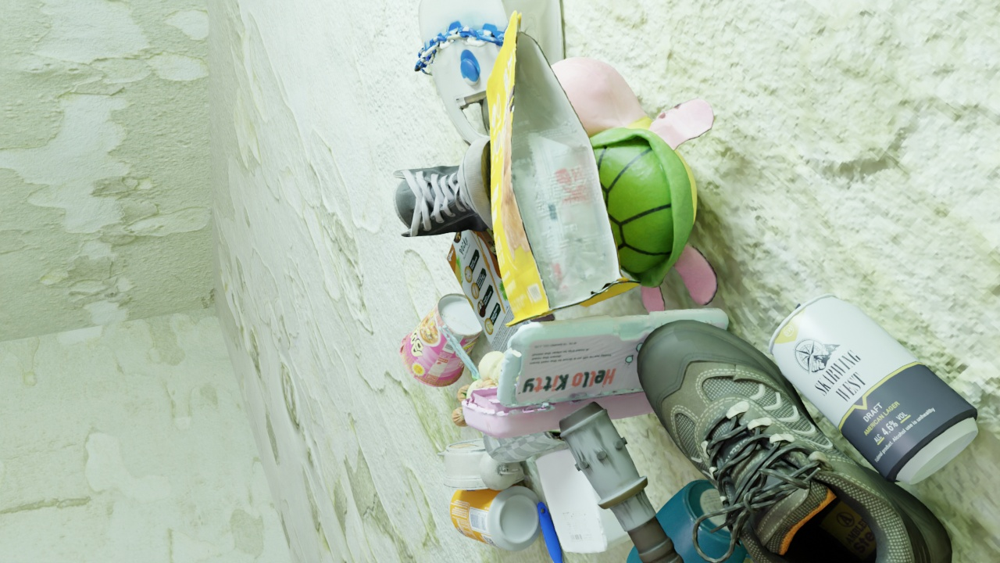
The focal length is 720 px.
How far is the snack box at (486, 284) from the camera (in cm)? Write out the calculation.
Edge pixels: (463, 231), (500, 351)
Actual span across the view ≈ 15.5 cm
Span in pixels = √((500 - 463)² + (351 - 231)²) = 126 px
Depth = focal length × actual span / span in pixels = 720 × 15.5 / 126 = 88.6 cm
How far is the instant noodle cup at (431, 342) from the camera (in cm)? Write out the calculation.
Edge pixels: (474, 311), (413, 377)
Actual span across the view ≈ 12.2 cm
Span in pixels = √((474 - 413)² + (377 - 311)²) = 90 px
Depth = focal length × actual span / span in pixels = 720 × 12.2 / 90 = 97.6 cm
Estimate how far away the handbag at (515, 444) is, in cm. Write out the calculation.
Edge pixels: (455, 347), (532, 457)
Actual span across the view ≈ 14.9 cm
Span in pixels = √((532 - 455)² + (457 - 347)²) = 134 px
Depth = focal length × actual span / span in pixels = 720 × 14.9 / 134 = 80.1 cm
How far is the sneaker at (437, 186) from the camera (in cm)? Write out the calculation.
Edge pixels: (478, 140), (477, 231)
Actual span across the view ≈ 9.6 cm
Span in pixels = √((478 - 477)² + (231 - 140)²) = 91 px
Depth = focal length × actual span / span in pixels = 720 × 9.6 / 91 = 76.0 cm
